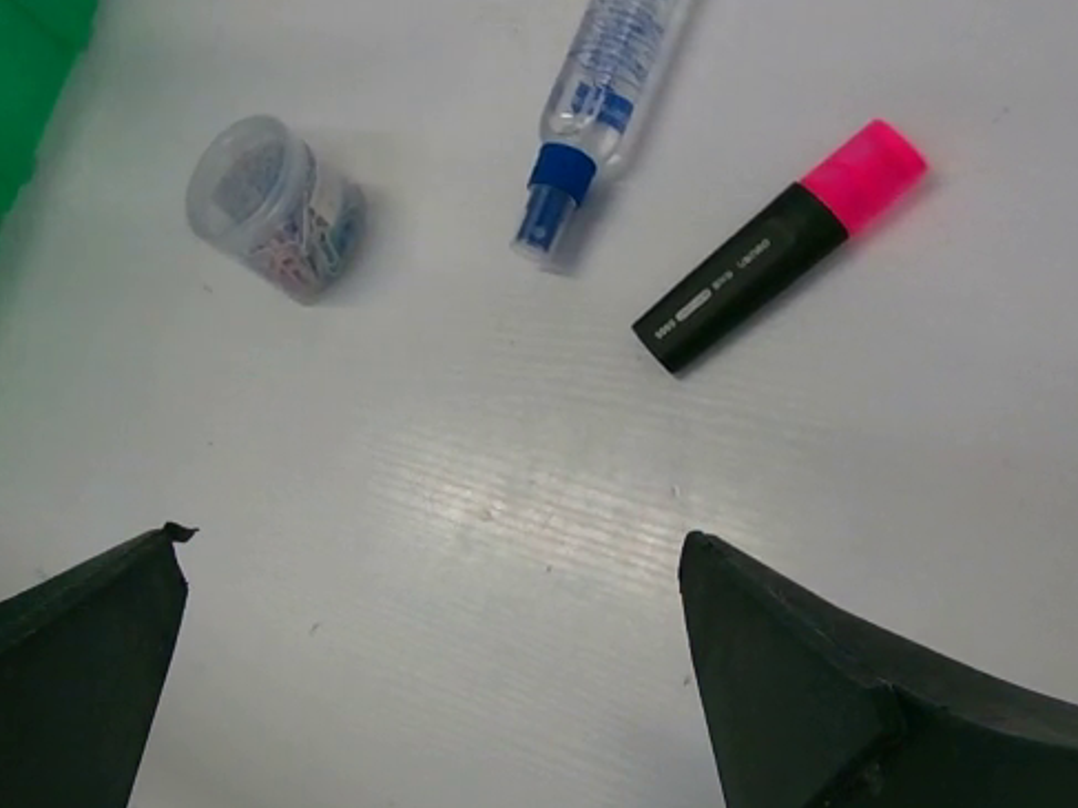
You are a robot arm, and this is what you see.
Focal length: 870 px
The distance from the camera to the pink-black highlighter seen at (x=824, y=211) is 11.1 in.
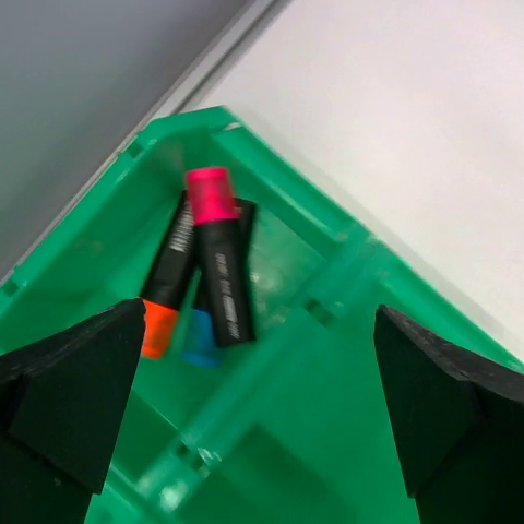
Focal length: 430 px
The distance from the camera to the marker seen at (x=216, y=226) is 9.7 in.
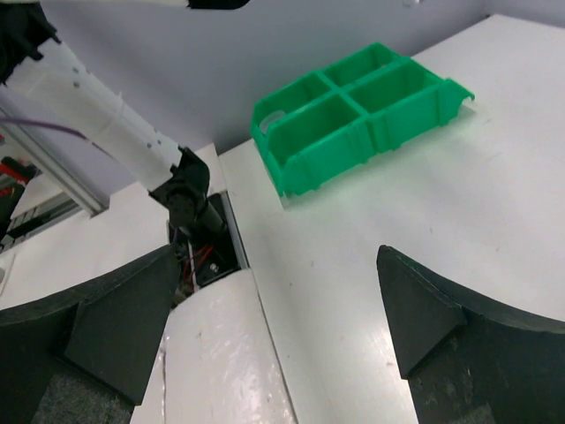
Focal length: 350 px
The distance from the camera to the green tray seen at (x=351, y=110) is 22.1 in.
